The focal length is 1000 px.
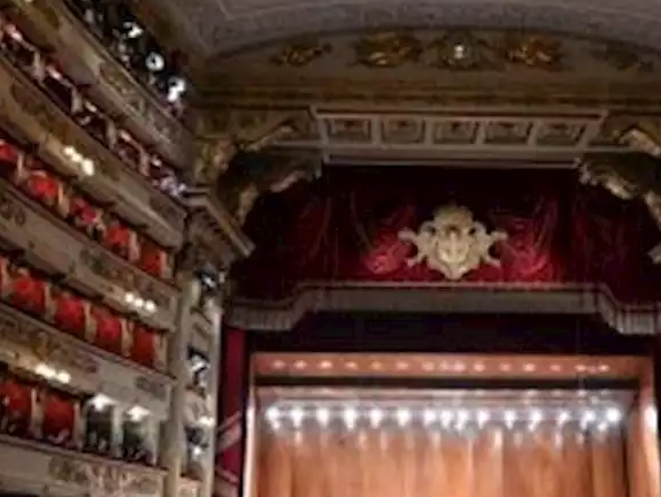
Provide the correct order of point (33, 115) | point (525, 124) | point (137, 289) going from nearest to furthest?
1. point (33, 115)
2. point (137, 289)
3. point (525, 124)

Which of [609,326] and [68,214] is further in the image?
[609,326]

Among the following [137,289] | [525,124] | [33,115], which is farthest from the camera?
[525,124]

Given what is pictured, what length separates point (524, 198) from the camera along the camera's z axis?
25.1 meters

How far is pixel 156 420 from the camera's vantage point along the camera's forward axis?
1953 centimetres

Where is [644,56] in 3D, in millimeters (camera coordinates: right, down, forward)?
(6945, -4232, 21903)

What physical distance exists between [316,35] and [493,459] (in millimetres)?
12197

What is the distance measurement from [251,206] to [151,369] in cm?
621

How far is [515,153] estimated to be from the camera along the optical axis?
2383cm

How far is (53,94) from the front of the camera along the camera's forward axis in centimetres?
1673

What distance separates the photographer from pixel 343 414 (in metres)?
26.6

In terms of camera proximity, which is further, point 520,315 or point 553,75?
point 520,315

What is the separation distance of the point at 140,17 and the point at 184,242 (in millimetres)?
4545

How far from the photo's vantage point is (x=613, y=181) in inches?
929

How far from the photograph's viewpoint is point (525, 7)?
20.9 metres

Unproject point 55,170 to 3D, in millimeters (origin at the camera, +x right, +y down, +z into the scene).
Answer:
(-4519, -1277, 16715)

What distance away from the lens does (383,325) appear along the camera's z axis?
2602 cm

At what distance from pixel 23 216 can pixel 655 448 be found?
1614 cm

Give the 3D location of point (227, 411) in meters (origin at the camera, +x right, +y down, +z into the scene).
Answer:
(-2.39, 3.77, 23.27)

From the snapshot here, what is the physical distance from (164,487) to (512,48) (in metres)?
11.7

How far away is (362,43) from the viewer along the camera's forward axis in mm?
22022

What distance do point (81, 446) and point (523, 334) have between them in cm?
1281

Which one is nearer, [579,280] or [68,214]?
[68,214]
